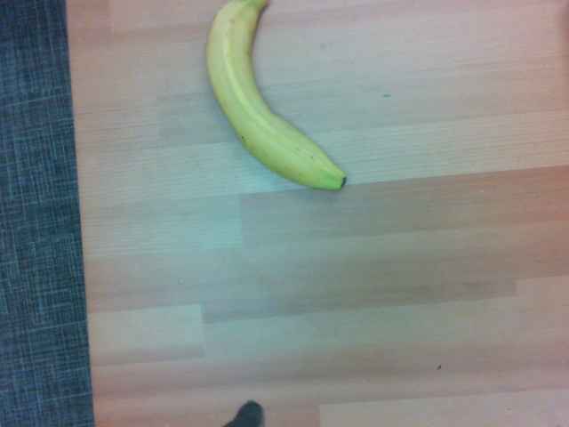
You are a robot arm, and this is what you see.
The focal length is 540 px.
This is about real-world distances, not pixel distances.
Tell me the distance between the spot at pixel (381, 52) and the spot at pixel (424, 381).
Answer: 0.272 m
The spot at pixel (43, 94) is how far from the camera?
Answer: 0.534 m
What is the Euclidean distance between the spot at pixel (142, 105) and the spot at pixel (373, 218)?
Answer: 0.217 m
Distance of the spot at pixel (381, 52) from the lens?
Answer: 0.451 m
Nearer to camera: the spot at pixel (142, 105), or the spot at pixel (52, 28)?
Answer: The spot at pixel (142, 105)
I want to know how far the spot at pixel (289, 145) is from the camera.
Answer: 0.421 m
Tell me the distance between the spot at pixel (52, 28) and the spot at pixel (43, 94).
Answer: 0.065 m
